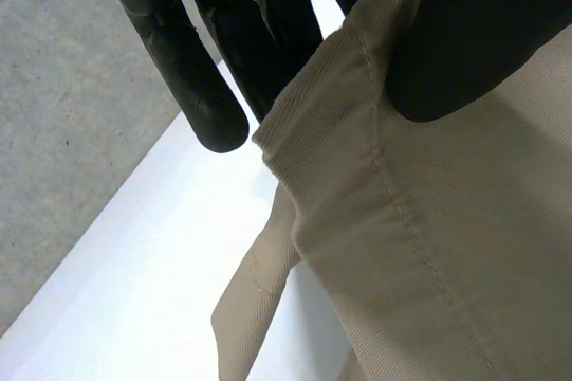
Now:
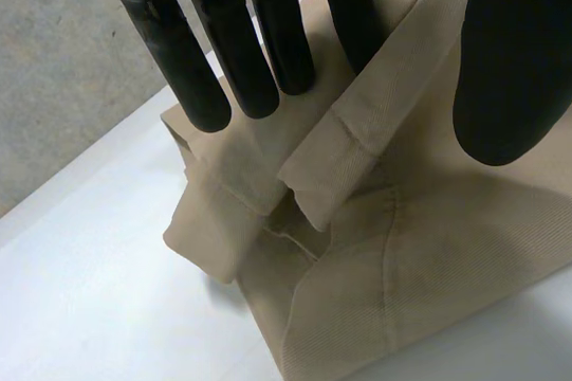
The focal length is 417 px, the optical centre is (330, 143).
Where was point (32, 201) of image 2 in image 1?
[24, 322]
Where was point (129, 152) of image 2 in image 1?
[110, 262]
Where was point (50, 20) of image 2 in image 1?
[2, 147]
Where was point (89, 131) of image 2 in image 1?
[65, 238]
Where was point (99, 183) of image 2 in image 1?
[89, 300]
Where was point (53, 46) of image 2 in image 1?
[11, 170]
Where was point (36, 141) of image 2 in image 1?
[15, 262]
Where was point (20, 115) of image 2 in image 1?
out of view
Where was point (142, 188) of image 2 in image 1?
[131, 306]
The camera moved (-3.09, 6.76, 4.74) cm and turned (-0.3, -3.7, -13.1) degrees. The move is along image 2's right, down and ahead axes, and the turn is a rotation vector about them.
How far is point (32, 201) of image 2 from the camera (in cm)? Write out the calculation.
Match in image 1: (24, 322)
Lens distortion: small
Corrected for the turn = (24, 322) rotated by (0.3, 3.7, 13.1) degrees = (34, 244)
Parallax in y = 244 - 201 = 43 px
Pixels from centre = 244 - 143 = 101 px
Depth = (focal length · move down - pixels from centre · move ahead) / parallax = (417 · 6.76 - 101 · 4.74) / 43 = (2818.92 - 478.74) / 43 = 2340.18 / 43 = 54.4 cm
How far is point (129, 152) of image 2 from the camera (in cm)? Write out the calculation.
Match in image 1: (110, 262)
Lens distortion: small
Corrected for the turn = (110, 262) rotated by (0.3, 3.7, 13.1) degrees = (123, 208)
Parallax in y = 208 - 152 = 56 px
Pixels from centre = 208 - 143 = 65 px
Depth = (focal length · move down - pixels from centre · move ahead) / parallax = (417 · 6.76 - 65 · 4.74) / 56 = (2818.92 - 308.1) / 56 = 2510.82 / 56 = 44.8 cm
